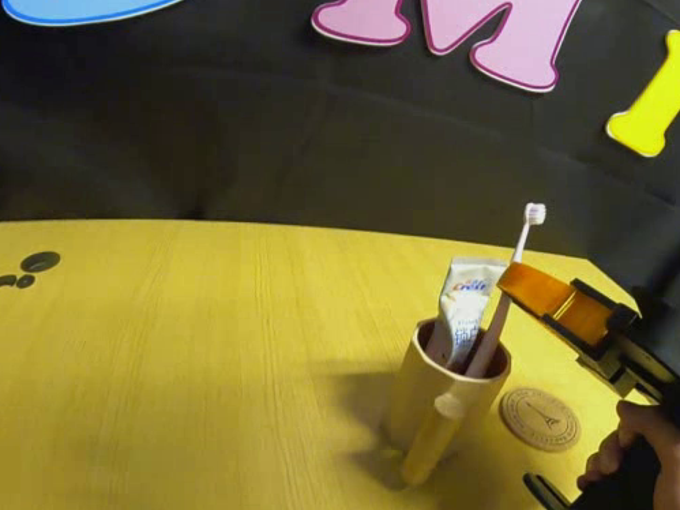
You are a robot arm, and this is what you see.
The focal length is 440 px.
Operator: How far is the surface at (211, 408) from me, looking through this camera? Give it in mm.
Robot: Around 321 mm.
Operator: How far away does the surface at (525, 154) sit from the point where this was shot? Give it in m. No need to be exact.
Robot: It's about 0.62 m away.
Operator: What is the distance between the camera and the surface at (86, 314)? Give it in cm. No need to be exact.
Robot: Roughly 40 cm.
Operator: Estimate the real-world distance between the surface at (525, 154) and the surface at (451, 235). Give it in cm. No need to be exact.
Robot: About 19 cm apart.
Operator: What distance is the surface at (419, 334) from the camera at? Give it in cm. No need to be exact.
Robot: Somewhere near 32 cm.
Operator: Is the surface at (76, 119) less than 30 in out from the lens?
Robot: yep
